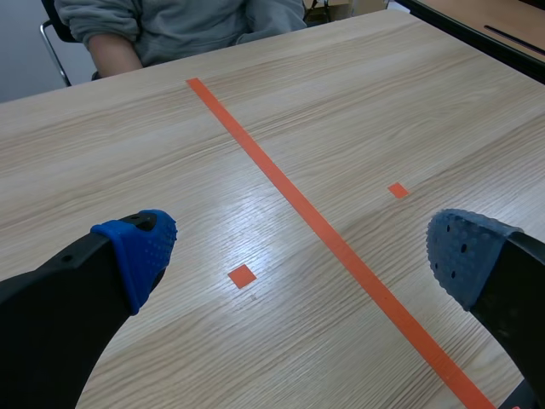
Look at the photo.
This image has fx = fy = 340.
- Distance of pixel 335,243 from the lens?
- 0.340 m
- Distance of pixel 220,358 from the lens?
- 0.270 m
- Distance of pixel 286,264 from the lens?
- 0.323 m
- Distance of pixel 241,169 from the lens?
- 0.390 m
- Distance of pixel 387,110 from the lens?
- 0.469 m
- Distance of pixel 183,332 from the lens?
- 0.280 m
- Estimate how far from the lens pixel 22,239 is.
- 0.320 m
